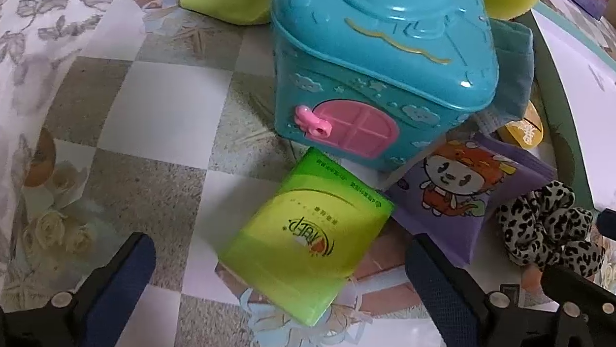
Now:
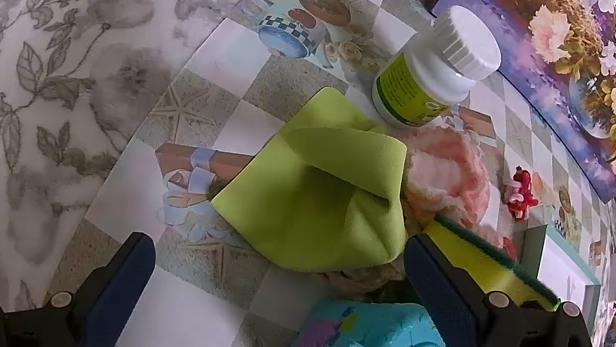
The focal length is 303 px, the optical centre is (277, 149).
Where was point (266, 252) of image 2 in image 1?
[236, 19]
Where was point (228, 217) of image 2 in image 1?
[198, 8]
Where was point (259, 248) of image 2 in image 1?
[229, 18]
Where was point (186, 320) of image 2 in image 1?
[173, 94]
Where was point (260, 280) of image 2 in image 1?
[238, 44]
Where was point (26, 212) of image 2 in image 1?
[29, 81]
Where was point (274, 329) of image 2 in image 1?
[266, 81]
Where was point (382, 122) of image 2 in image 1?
out of view
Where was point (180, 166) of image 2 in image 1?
out of view
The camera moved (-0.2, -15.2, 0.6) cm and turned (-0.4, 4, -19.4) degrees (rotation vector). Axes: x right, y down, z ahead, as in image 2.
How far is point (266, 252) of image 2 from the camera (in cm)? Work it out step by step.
In image 1: (236, 19)
Lens distortion: too large to triangulate
Depth ≈ 17.3 cm
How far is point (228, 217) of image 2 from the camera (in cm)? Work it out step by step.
In image 1: (198, 8)
Lens distortion: too large to triangulate
Depth ≈ 17.5 cm
